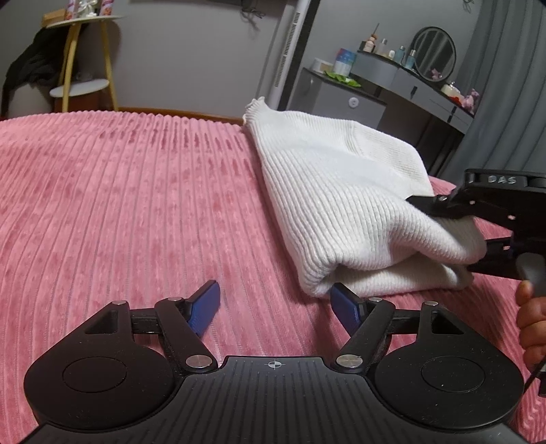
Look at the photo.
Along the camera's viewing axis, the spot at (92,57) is 41.2 inches out.
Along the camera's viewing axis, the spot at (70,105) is 39.4 inches out.
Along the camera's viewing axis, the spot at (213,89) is 57.8 inches out.
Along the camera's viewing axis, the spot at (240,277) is 6.4 inches out.
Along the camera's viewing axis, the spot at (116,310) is 3.2 inches out.
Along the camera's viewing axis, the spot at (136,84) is 51.6 inches out.
